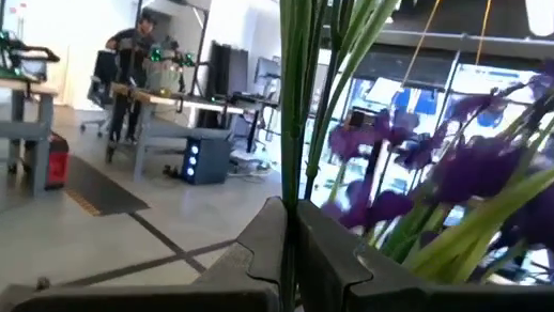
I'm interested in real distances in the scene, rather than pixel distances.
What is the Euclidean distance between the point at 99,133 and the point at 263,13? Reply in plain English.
The distance separating the point at 99,133 and the point at 263,13 is roughly 2.76m.
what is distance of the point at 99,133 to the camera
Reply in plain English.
The distance from the camera to the point at 99,133 comes out to 4.60m.
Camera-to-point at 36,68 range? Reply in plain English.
In camera coordinates, the point at 36,68 has a depth of 2.47m.
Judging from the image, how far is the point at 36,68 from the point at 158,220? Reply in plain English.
The segment joining the point at 36,68 and the point at 158,220 has a length of 1.46m.
